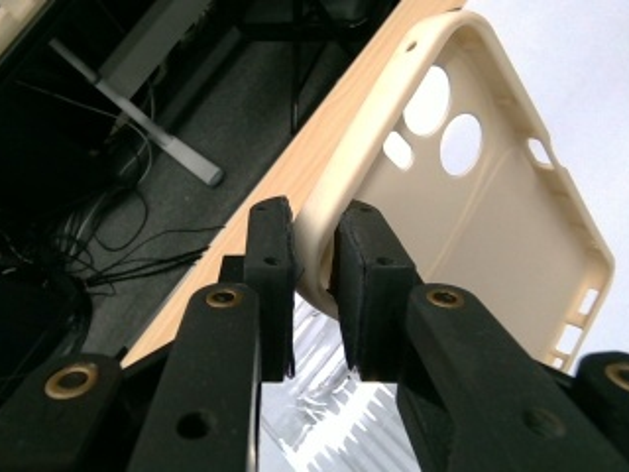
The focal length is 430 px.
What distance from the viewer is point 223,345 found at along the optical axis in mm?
63

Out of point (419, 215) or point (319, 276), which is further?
point (419, 215)

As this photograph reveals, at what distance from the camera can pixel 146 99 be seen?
1.64 metres

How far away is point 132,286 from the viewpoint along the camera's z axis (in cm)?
138.7

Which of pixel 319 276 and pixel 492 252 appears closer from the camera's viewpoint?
pixel 319 276

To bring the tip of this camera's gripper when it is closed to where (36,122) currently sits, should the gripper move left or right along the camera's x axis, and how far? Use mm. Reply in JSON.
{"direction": "left", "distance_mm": 866}

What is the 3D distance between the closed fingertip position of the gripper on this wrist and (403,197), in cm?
3.4

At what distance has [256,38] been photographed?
3.402 ft

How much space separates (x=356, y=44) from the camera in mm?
923

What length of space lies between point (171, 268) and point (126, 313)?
0.694 ft

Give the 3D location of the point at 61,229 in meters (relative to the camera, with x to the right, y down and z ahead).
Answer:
(-1.052, -0.029, 1.701)

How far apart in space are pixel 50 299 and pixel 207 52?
1189 millimetres

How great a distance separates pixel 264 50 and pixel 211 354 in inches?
68.99

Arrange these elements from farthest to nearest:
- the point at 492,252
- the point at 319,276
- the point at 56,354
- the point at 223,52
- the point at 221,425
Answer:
the point at 223,52 > the point at 56,354 > the point at 492,252 > the point at 319,276 > the point at 221,425

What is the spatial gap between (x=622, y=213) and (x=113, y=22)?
161.2cm

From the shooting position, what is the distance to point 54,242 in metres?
1.68

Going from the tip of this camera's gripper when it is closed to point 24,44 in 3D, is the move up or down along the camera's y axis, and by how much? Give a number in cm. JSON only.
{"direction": "up", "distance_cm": 35.0}

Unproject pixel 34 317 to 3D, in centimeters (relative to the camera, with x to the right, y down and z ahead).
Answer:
(-88.5, 25.8, 128.2)

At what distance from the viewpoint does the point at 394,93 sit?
0.10 m

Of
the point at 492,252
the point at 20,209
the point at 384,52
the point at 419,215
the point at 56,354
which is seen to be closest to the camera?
the point at 419,215

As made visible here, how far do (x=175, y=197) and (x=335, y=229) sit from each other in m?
1.47

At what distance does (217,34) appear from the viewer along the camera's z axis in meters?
1.85

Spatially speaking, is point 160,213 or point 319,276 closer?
point 319,276

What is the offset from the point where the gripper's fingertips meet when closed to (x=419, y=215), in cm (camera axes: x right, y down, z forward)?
(3.1, -0.9, 2.6)

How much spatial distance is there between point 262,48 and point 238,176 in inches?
23.44

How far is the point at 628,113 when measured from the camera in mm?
318

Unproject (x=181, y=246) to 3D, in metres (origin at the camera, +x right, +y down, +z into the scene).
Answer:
(-0.434, 0.035, 1.368)
